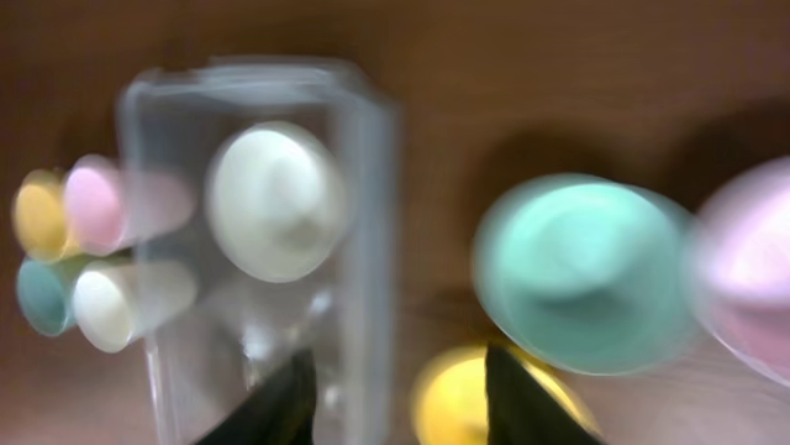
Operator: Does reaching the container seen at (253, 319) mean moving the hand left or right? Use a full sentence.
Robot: The container seen at (253, 319) lies to the gripper's left.
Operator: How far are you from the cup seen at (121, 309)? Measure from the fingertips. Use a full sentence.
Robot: The Euclidean distance from the gripper fingertips to the cup seen at (121, 309) is 396 millimeters.
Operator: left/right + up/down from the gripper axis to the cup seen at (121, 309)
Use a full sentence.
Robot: Aligning the claw with the cup seen at (121, 309) in the tool frame takes 264 millimeters left and 168 millimeters down.
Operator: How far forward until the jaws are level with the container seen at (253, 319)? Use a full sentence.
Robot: The fingertips would draw level with the container seen at (253, 319) after a forward move of 259 millimeters.
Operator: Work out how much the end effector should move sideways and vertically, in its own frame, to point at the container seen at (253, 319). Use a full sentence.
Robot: To line the gripper up with the container seen at (253, 319) in its own frame, it should move 144 millimeters left and 192 millimeters down.
